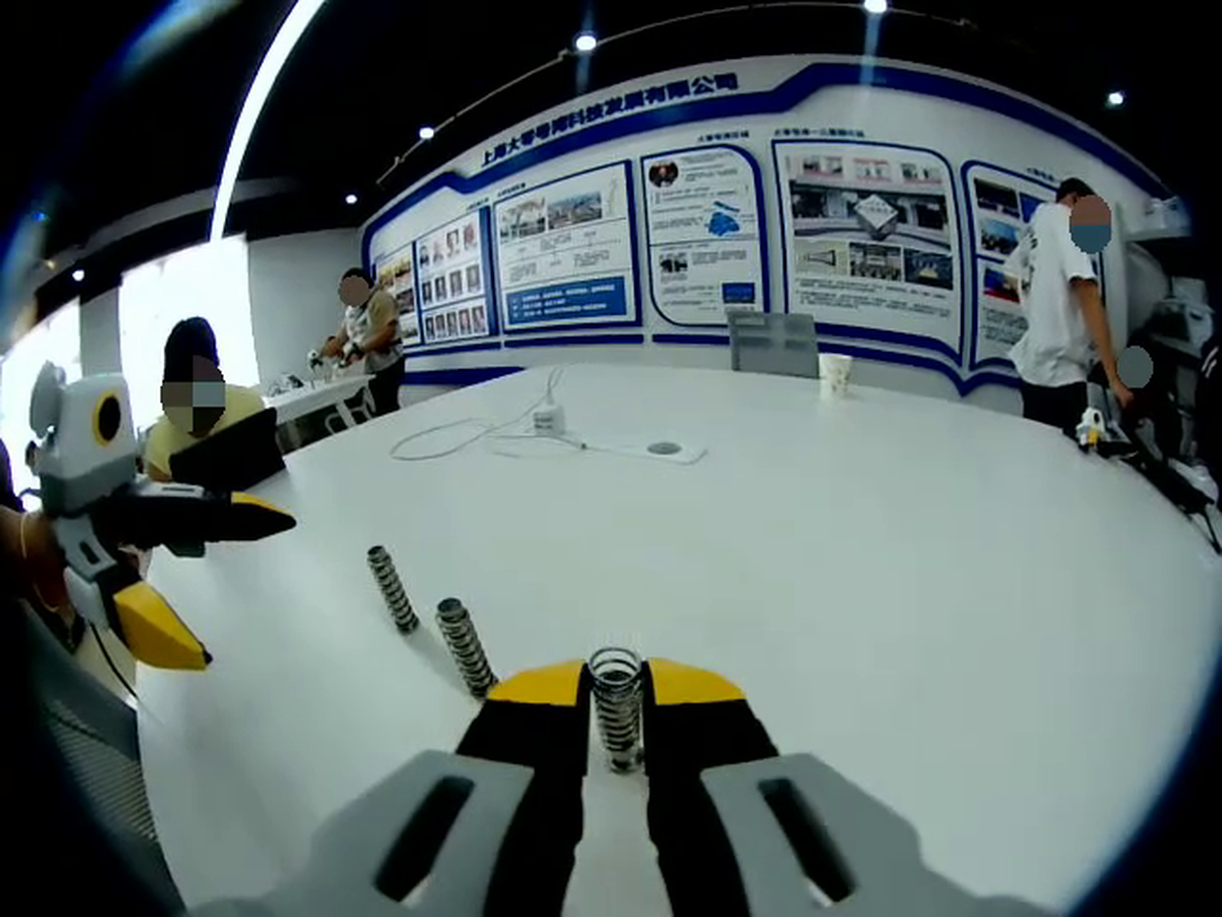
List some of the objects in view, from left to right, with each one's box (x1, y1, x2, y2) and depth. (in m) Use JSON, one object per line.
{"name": "gray mesh chair", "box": [323, 386, 376, 436], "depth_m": 2.054}
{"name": "white power adapter", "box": [533, 403, 565, 437], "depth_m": 0.526}
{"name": "gray mesh chair", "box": [727, 311, 819, 378], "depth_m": 1.687}
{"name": "white paper cup", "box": [819, 353, 852, 397], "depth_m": 0.675}

